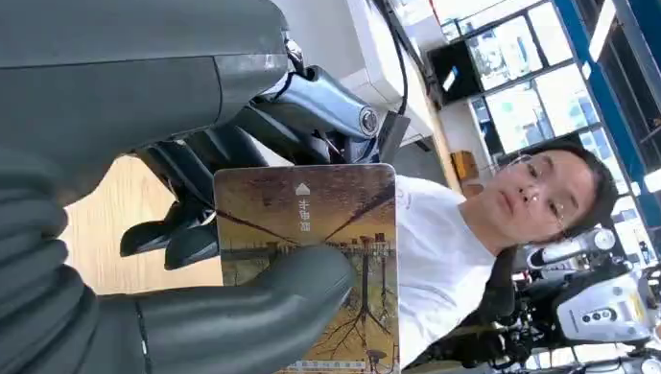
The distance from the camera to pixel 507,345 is one hundred fifty-nine centimetres.
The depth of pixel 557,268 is one hundred fifty-nine centimetres.
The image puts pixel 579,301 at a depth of one hundred forty-four centimetres.
